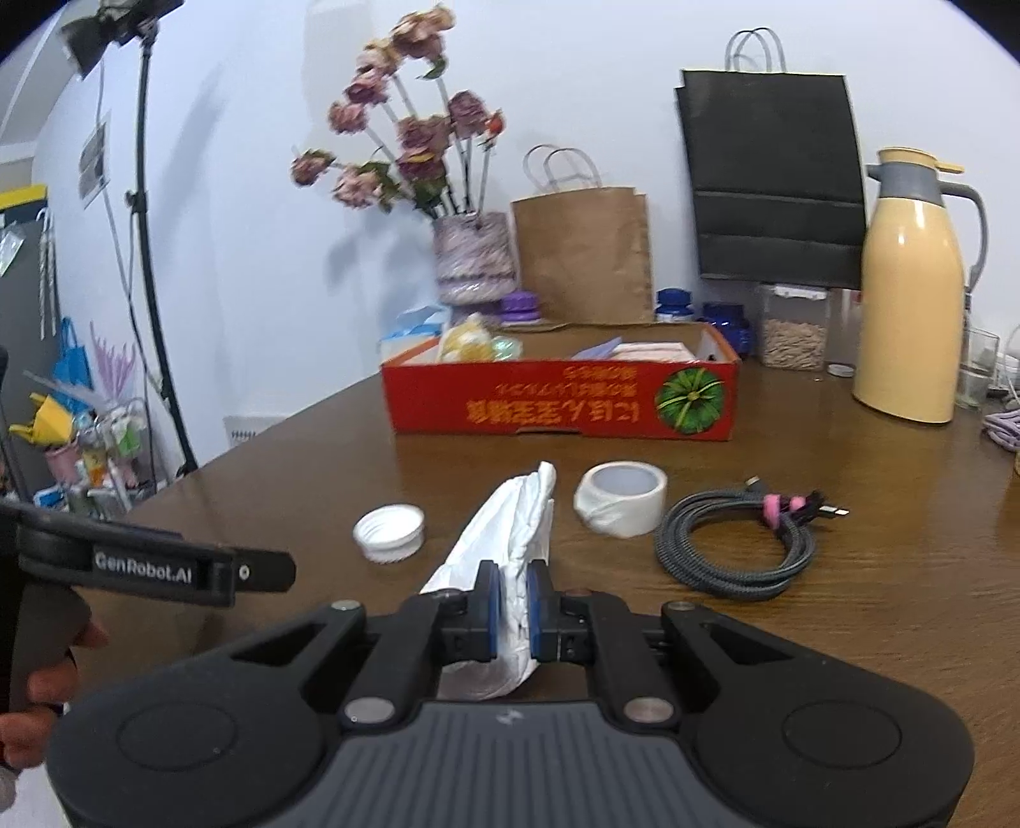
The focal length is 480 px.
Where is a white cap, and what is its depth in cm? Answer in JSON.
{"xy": [389, 532], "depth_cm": 26.4}
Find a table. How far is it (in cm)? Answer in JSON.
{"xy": [828, 574], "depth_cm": 21.0}
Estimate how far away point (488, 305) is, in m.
0.709
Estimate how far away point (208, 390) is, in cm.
121.2
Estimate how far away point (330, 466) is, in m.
0.405
